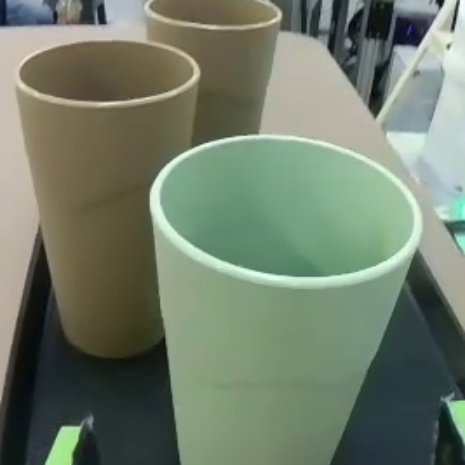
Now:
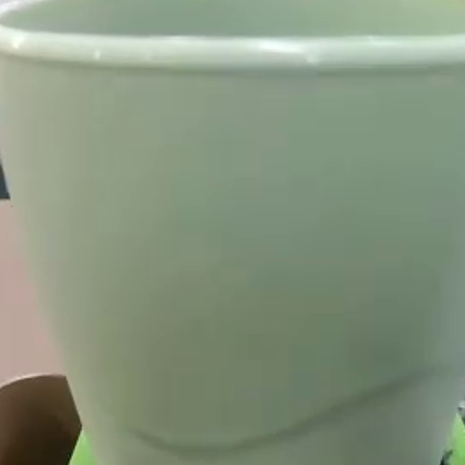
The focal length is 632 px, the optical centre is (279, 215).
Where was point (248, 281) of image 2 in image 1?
out of view
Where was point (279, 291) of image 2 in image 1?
out of view
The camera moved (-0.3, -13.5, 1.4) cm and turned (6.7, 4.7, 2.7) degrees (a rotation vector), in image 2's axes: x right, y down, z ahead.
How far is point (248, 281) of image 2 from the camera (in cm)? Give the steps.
Match in image 1: out of view, so can't triangulate
Depth ≈ 6.3 cm
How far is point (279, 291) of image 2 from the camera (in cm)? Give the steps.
Match in image 1: out of view, so can't triangulate
Depth ≈ 6.4 cm
